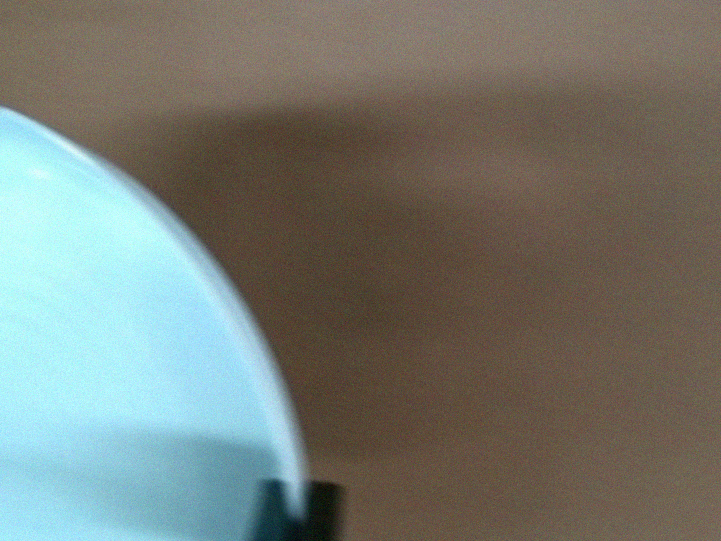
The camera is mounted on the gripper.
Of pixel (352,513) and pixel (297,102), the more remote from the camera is pixel (352,513).
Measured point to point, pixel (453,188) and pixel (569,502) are 20.2 centimeters apart.
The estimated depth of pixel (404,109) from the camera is 35.5 centimeters.
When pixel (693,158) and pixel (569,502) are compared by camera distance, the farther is pixel (569,502).
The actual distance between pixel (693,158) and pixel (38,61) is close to 32.8 centimeters.
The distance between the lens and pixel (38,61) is 36.2 centimeters.
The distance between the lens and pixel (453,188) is 36.7 centimeters.
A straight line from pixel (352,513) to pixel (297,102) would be 24.8 centimeters long.
